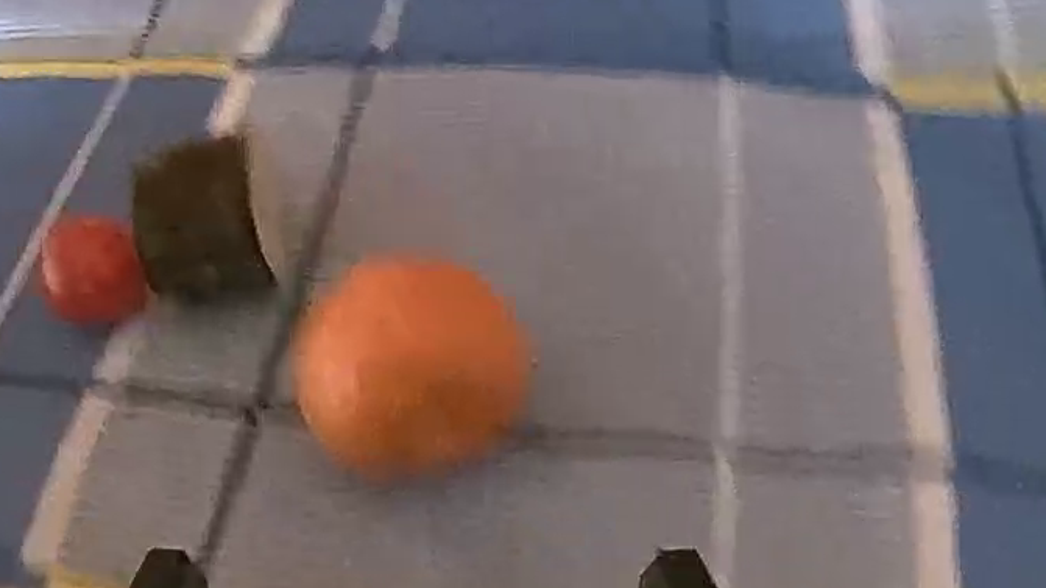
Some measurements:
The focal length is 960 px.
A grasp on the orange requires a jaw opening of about 4.2 cm.
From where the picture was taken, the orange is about 15.7 cm away.
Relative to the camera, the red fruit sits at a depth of 20.2 cm.
